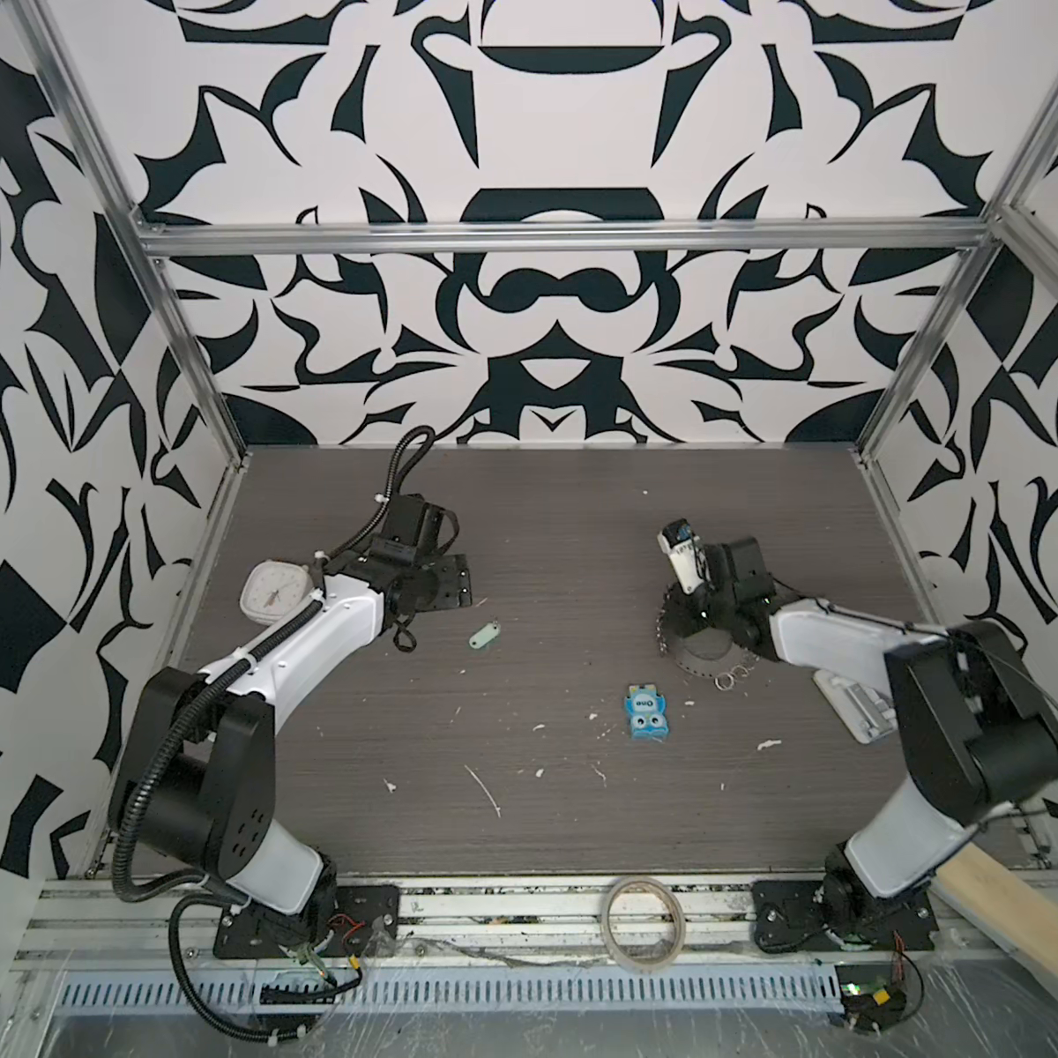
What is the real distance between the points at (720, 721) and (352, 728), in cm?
50.7
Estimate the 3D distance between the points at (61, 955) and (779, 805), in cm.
84.6
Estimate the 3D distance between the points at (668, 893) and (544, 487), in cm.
66.3
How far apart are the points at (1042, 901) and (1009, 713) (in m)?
0.400
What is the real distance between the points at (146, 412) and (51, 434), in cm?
20.2
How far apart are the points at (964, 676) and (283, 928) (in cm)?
68.3
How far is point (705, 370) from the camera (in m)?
1.170
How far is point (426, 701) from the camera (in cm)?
93.0
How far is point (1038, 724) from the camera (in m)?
0.492
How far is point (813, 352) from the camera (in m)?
1.126
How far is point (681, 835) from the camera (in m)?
0.819
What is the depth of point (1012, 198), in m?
0.897
